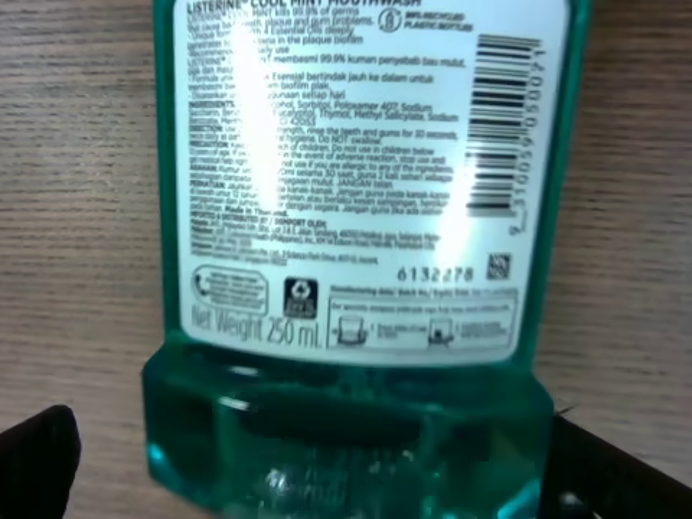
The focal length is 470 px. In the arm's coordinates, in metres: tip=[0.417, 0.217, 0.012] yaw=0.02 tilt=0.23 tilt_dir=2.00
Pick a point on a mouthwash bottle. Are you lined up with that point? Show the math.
Mouthwash bottle: at (366, 116)
Going straight down, the gripper lands at: (298, 430)
Offset right in the image ≈ 0.011 m
Offset up in the image ≈ 0.060 m
Image right, in the arm's axes = (cos(yaw), sin(yaw)) = (cos(0.02), sin(0.02)) = (1.000, 0.020)
Image up, in the arm's axes = (-sin(yaw), cos(yaw)) = (-0.020, 1.000)
Move = offset right × image right + offset up × image up = 0.011 × (1.000, 0.020) + 0.060 × (-0.020, 1.000) = (0.010, 0.060) m
Target = tip + move = (0.417, 0.217) + (0.010, 0.060) = (0.427, 0.277) m
Length of the move = √(0.010² + 0.060²) = 0.061 m
Lined up (within 0.02 m)? 0.061 ≥ 0.02, so no
